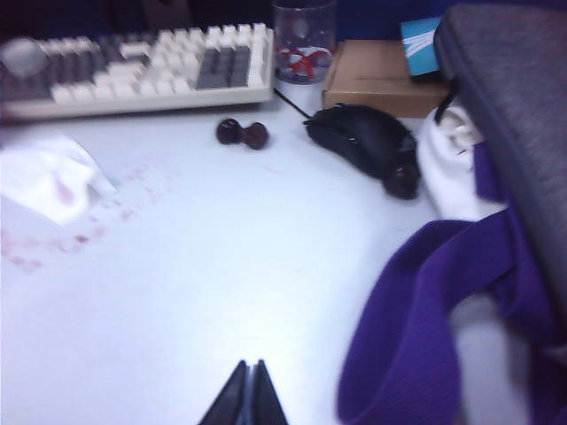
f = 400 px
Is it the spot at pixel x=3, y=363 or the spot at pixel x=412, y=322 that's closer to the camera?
The spot at pixel x=412, y=322

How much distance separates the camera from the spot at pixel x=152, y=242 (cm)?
~31.0 centimeters

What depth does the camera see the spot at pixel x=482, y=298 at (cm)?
~25.0 centimeters

